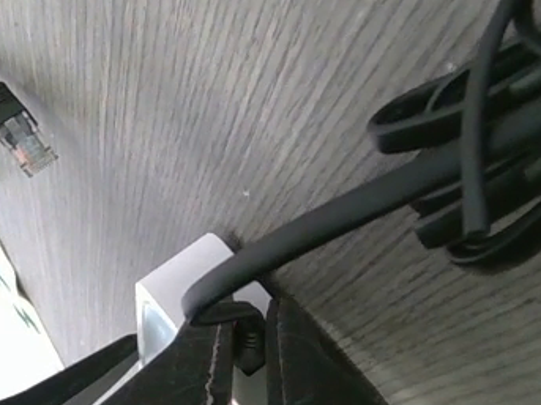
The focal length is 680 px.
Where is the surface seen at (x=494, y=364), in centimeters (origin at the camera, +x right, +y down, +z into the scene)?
(3.7, 2.7, 11.2)

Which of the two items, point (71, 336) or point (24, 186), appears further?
point (71, 336)

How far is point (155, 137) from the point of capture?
6.73 inches

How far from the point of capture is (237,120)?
134mm

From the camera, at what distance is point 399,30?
8.9cm

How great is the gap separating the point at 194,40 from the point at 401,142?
59 mm

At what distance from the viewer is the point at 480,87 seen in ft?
0.232

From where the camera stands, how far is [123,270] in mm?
270

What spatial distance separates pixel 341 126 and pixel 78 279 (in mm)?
276

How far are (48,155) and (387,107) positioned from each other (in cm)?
14.9

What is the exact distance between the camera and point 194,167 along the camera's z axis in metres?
0.162

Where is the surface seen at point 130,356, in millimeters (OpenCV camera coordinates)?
(-43, 48, 207)

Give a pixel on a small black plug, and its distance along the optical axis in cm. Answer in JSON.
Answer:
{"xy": [246, 333], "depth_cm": 12.0}

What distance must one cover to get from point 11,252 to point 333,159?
0.432 meters

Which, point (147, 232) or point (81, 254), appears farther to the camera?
point (81, 254)

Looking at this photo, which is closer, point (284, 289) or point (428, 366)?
point (428, 366)

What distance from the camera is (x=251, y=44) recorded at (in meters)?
0.117

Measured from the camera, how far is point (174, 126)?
159 mm
